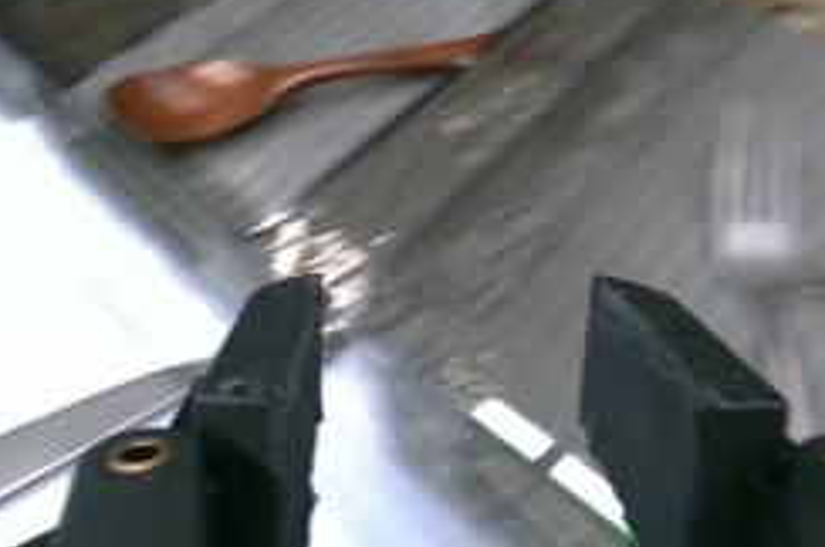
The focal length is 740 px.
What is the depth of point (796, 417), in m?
0.212
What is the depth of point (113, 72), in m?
0.322
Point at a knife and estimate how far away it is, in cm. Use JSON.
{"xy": [11, 460], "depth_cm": 23.0}
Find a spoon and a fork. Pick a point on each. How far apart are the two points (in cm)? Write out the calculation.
Spoon: at (191, 99), depth ≈ 28.2 cm
Fork: at (759, 204), depth ≈ 25.4 cm
Gap across the image ≈ 20.8 cm
Depth gap = 28.2 - 25.4 = 2.8 cm
Straight-line distance = √(gap across the image² + depth gap²) = √(20.8² + 2.8²) = 21.0 cm
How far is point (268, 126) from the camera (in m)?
0.292
